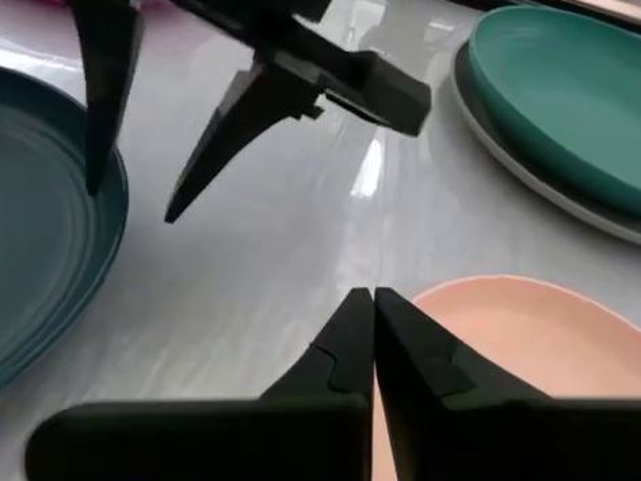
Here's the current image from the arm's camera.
> How far back from the lens is the point at (484, 229)? In centimetres, please. Roughly is fine.
27
> Give me the direct distance from the point at (367, 134) to the point at (484, 229). In centimetres, please. Roughly is fine.
10
> How far is it from the point at (123, 193) over to the point at (438, 190)? In centimetres, please. Roughly is fine.
18
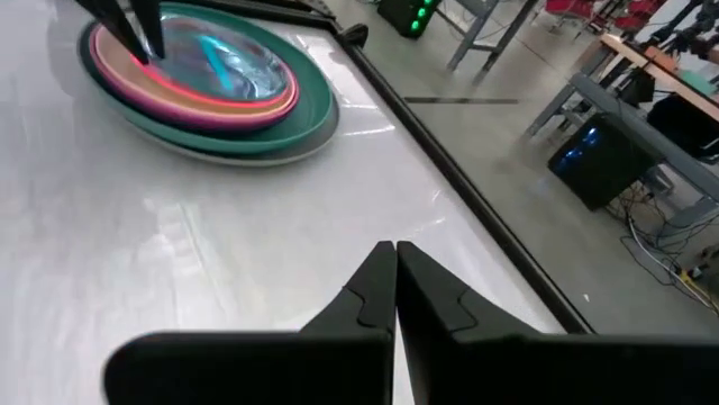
> How far back from the lens is the point at (25, 145)? In centimetres, please. Roughly is fine.
29
> Give me the direct distance from the point at (102, 261) to the point at (148, 128). In centimetres, please. Roughly is fine.
12
> How far is it from the point at (562, 268) over to the point at (530, 144)? In centimetres, please. Roughly is fine.
128
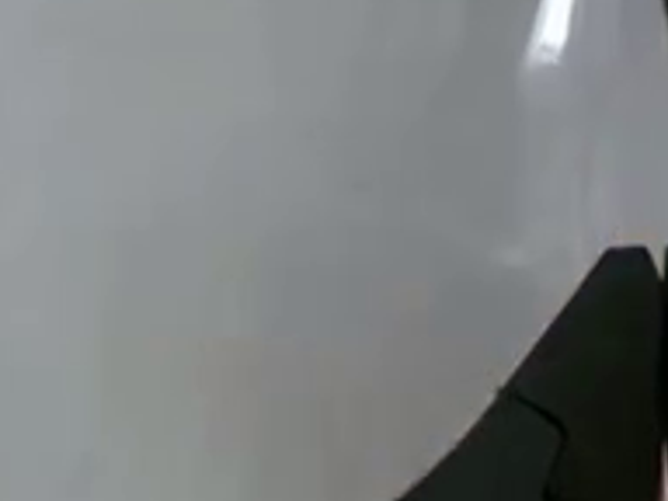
> How far back from the lens is the point at (81, 8)? In centimetres, please. Roughly is fine.
27
> Give me the direct distance from the point at (314, 346) to the point at (85, 179). In centimetres, please. Roughly is fine.
6
> How far is it from the point at (377, 304) over to the point at (516, 488)? In centimetres, please. Roughly is fine.
16
